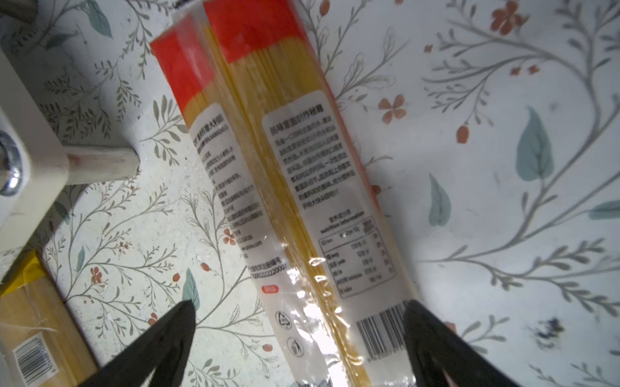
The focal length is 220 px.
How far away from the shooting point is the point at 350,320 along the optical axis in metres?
0.107

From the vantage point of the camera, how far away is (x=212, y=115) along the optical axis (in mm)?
114

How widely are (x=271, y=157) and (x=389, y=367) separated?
0.112 metres

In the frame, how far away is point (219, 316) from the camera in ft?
0.544

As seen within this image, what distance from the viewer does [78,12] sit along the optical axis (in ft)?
0.558

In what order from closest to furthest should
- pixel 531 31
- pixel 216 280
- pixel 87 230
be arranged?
pixel 531 31 < pixel 216 280 < pixel 87 230

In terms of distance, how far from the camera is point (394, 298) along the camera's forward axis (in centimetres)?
10.3

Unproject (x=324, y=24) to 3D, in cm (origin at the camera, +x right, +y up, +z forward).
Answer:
(1.4, 8.6, 12.1)

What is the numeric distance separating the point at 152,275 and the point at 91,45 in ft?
0.588

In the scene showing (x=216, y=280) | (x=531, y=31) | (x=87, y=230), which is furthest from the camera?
(x=87, y=230)

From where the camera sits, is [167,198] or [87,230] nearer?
[167,198]

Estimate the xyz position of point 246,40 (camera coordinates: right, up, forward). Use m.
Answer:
(-0.025, 0.066, 0.103)

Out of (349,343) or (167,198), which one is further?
(167,198)

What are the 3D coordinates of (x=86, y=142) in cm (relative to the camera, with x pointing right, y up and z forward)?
(-18.1, 3.7, 18.4)

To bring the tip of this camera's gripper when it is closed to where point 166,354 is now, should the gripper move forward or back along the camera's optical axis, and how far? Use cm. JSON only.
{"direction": "back", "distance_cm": 2.2}

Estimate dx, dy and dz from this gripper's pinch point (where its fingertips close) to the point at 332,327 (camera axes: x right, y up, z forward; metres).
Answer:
(0.018, -0.015, 0.016)

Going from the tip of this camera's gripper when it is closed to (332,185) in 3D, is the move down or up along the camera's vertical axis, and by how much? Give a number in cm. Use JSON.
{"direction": "up", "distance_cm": 5.2}

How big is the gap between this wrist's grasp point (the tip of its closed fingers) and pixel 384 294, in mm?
43

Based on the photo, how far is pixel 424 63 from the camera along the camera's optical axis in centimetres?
10.9

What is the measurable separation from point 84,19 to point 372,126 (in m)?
0.234

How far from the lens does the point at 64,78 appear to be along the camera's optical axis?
0.601ft

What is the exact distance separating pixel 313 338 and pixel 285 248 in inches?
1.90

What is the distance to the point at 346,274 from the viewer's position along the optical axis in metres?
0.105

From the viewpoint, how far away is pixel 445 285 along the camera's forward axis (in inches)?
4.66

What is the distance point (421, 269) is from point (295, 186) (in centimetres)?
8.4

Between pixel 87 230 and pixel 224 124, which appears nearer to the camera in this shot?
pixel 224 124
